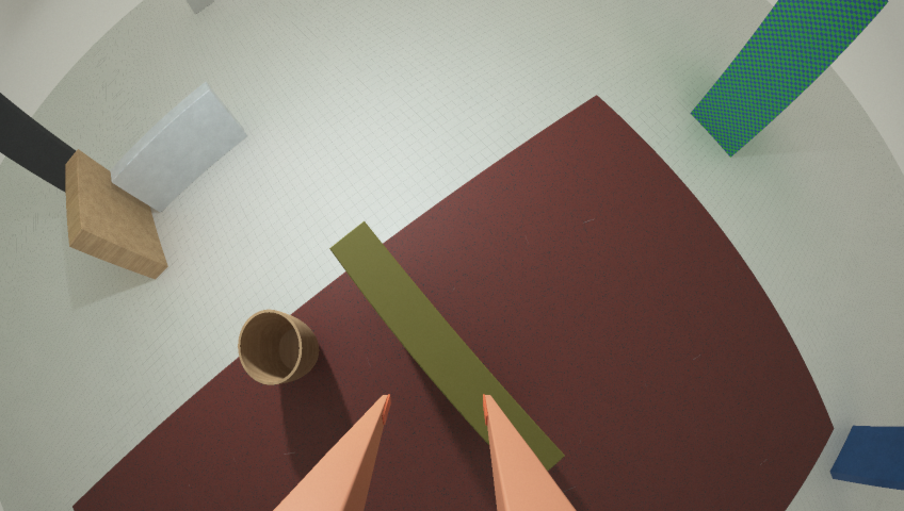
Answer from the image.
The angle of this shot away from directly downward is 16°.
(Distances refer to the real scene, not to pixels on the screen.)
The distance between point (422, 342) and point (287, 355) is 24 cm.
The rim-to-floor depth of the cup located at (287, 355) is 7 cm.
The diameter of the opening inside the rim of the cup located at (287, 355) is 7 cm.
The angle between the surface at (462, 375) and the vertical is 90°.
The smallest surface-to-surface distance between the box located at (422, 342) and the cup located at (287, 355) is 8 cm.
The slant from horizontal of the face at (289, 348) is 0°.
